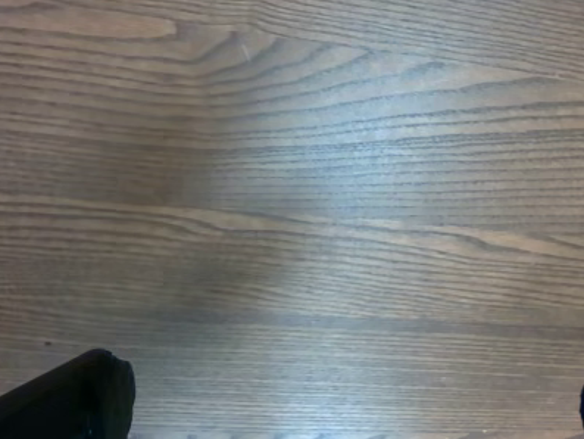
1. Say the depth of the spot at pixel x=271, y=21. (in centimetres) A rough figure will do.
The spot at pixel x=271, y=21 sits about 32 cm away.
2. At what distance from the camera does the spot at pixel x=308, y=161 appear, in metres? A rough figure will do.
The spot at pixel x=308, y=161 sits about 0.34 m away.
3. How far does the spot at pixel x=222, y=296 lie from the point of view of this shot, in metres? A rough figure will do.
0.34 m from the camera.
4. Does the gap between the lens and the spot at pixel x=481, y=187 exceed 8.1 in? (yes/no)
yes
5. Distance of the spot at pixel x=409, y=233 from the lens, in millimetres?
345 mm from the camera.
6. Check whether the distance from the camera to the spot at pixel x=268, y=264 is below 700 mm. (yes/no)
yes
